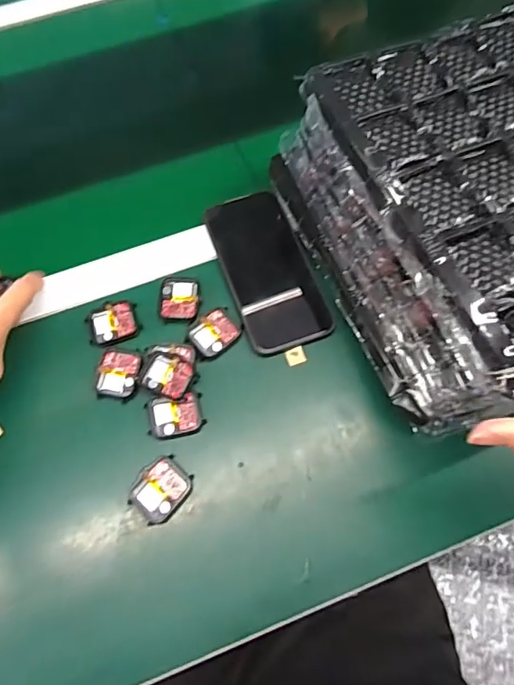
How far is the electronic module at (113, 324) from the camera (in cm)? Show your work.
Endpoints: (88, 329), (137, 319)
True size ~ 4.6 cm
Apparent size = sqrt((137 - 88)**2 + (329 - 319)**2) = 50 px
Focal length ~ 480 px
Distance = focal length * true size / apparent size = 480 * 4.6 / 50 = 44.2 cm
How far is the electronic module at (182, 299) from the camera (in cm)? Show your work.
Endpoints: (179, 278), (179, 321)
True size ~ 4.0 cm
Apparent size = 321 - 278 = 43 px
Distance = focal length * true size / apparent size = 480 * 4.0 / 43 = 44.7 cm
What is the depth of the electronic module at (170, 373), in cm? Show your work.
Endpoints: (141, 371), (193, 381)
True size ~ 4.5 cm
Apparent size = sqrt((193 - 141)**2 + (381 - 371)**2) = 53 px
Distance = focal length * true size / apparent size = 480 * 4.5 / 53 = 40.8 cm
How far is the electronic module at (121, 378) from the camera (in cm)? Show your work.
Endpoints: (118, 349), (118, 400)
True size ~ 4.4 cm
Apparent size = 400 - 349 = 51 px
Distance = focal length * true size / apparent size = 480 * 4.4 / 51 = 41.4 cm
